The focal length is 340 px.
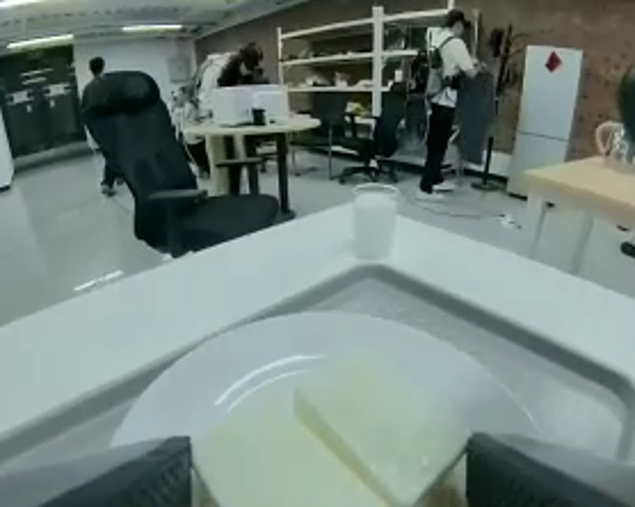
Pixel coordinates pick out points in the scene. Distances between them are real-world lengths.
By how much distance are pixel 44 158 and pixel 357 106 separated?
4.567m

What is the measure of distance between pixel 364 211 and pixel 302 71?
15.008ft

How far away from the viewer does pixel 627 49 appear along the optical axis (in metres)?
1.985

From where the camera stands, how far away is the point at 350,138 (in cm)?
301.0

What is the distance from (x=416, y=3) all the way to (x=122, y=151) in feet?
11.612

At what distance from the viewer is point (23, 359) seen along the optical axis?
8.37 inches

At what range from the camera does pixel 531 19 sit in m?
2.457

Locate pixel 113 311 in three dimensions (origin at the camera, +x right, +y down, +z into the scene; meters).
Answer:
(-0.173, 0.047, 0.266)

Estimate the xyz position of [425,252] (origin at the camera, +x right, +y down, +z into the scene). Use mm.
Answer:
(114, -2, 350)

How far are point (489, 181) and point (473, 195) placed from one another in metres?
0.596

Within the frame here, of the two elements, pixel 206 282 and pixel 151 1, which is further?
pixel 151 1

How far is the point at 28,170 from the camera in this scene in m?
4.257

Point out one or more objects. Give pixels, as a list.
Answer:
- plate (293,343)

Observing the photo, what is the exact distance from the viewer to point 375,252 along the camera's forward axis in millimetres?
337

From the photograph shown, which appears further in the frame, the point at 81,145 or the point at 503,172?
the point at 81,145

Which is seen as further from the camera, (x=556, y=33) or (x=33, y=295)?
(x=556, y=33)

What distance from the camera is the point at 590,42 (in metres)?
2.177

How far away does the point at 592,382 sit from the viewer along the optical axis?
161 mm
